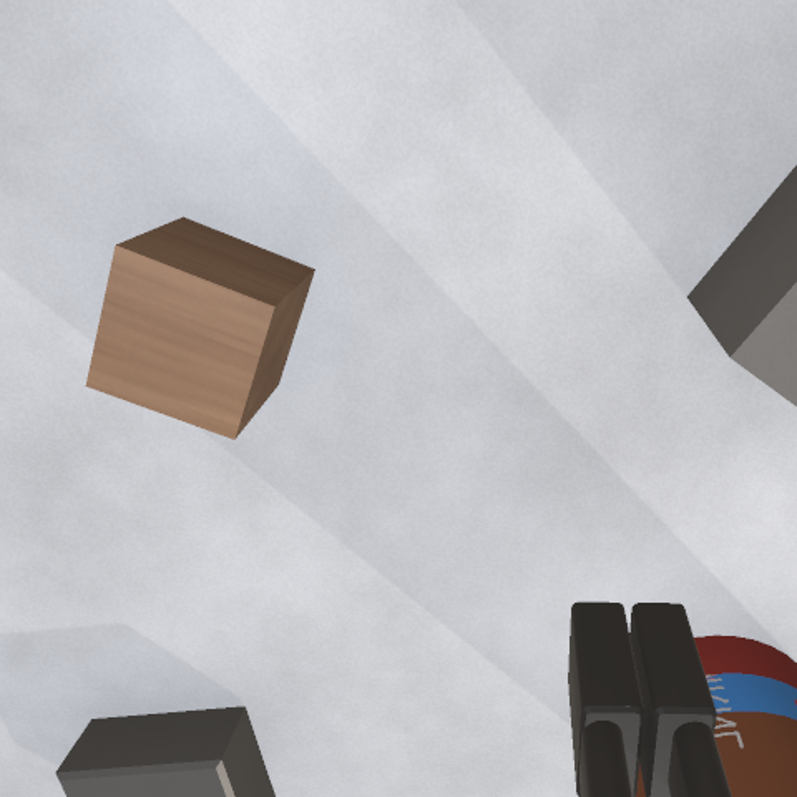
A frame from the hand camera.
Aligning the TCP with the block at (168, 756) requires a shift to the left.
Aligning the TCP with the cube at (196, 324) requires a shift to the left.
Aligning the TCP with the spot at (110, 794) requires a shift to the left.
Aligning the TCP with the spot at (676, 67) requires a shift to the right.
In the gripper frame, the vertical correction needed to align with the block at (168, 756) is 4.2 inches down.
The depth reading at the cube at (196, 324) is 6.0 inches.
